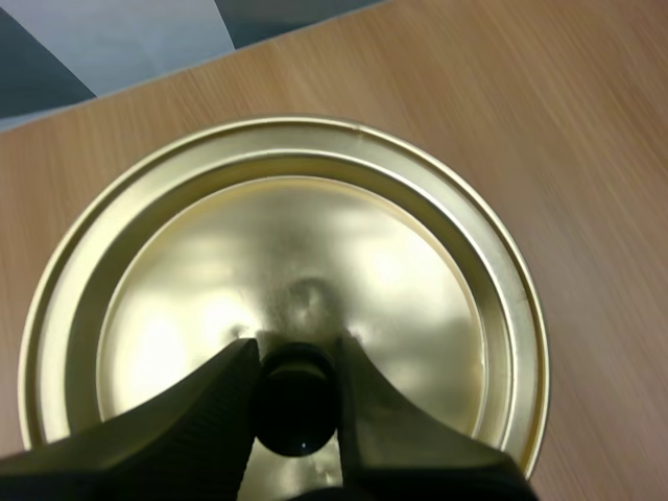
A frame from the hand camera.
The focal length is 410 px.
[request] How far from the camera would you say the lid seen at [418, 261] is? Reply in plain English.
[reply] The lid seen at [418, 261] appears at a camera distance of 15.1 cm.
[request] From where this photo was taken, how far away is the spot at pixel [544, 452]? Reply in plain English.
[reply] The camera sees the spot at pixel [544, 452] at a depth of 25.7 cm.
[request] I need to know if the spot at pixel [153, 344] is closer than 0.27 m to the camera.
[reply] Yes.
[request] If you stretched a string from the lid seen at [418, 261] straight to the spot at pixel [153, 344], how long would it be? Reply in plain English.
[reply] The lid seen at [418, 261] and the spot at pixel [153, 344] sit about 9.9 cm from each other.
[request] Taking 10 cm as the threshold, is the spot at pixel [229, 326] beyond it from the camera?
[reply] Yes.
